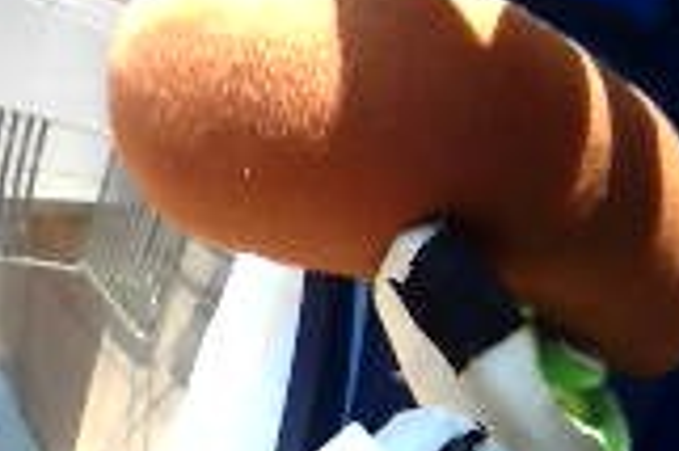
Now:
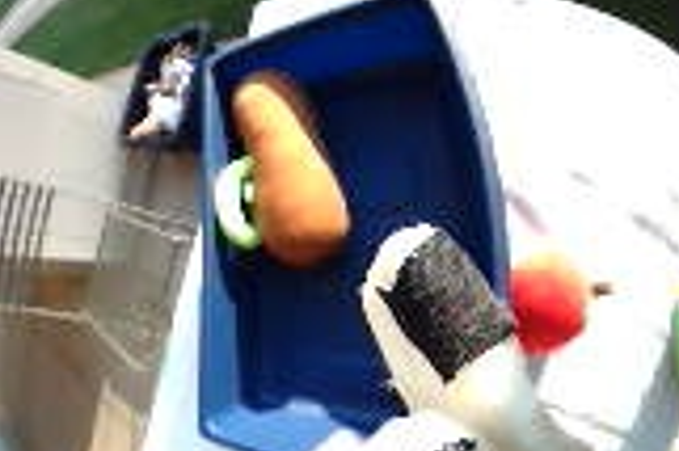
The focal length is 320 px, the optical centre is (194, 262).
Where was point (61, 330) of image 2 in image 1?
[58, 277]
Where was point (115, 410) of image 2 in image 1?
[115, 361]
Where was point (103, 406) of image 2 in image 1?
[102, 354]
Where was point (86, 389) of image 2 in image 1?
[85, 334]
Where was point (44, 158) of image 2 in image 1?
[38, 82]
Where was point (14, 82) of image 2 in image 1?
out of view
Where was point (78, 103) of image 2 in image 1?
[83, 17]
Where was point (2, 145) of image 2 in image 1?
out of view
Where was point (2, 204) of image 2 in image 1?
out of view
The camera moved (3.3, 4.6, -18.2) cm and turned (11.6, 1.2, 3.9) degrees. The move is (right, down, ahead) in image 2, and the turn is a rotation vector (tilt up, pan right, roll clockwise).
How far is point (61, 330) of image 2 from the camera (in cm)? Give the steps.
In image 1: (58, 277)
Lens distortion: too large to triangulate
Estimated depth ≈ 227.3 cm
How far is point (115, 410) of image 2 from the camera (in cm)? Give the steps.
In image 1: (115, 361)
Lens distortion: too large to triangulate
Estimated depth ≈ 179.4 cm
